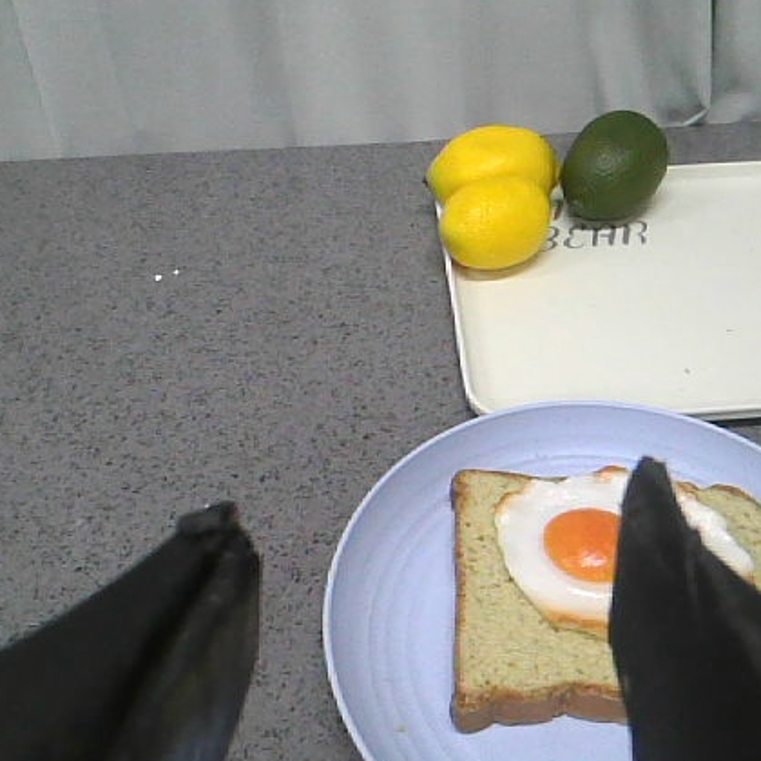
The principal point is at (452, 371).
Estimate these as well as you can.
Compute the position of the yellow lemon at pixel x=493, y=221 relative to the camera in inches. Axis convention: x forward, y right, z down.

[21.3, 1.0, -3.6]

